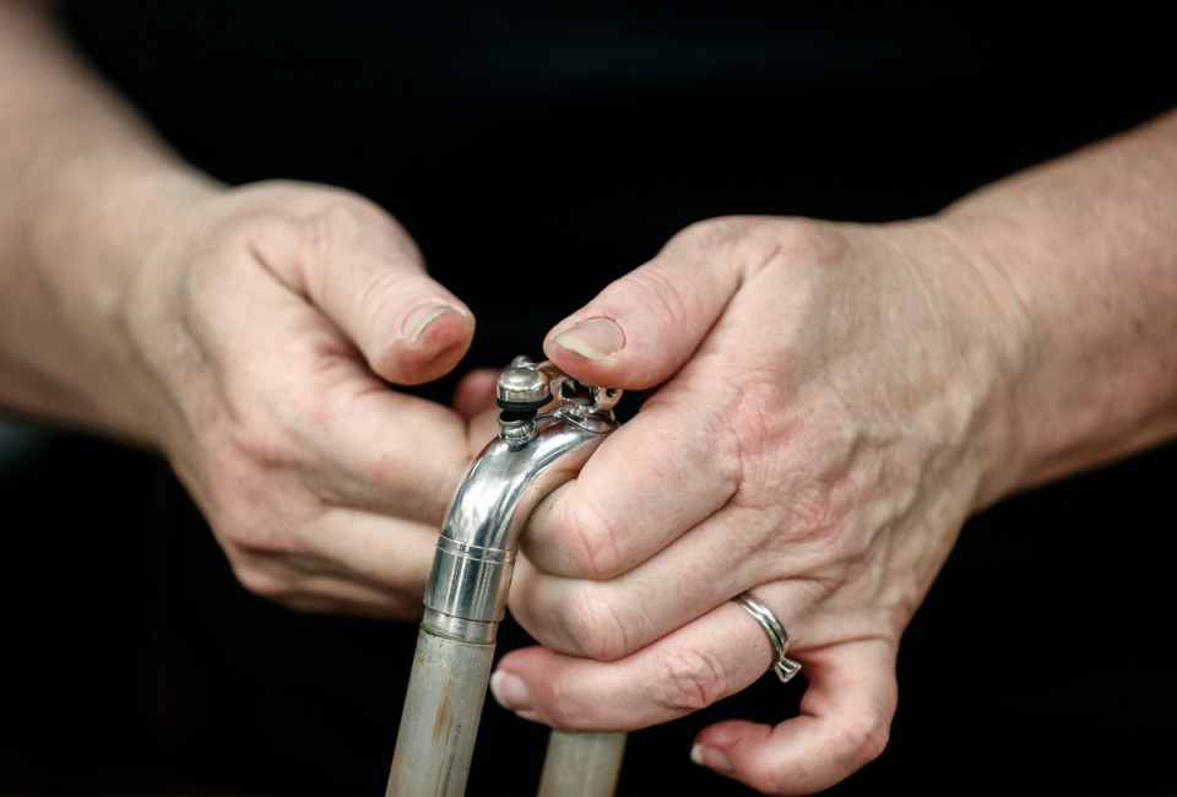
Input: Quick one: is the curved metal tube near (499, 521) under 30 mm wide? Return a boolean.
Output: True
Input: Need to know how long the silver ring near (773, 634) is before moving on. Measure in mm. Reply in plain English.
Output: around 20 mm
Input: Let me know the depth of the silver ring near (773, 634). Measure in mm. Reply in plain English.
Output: It's roughly 427 mm from the lens.
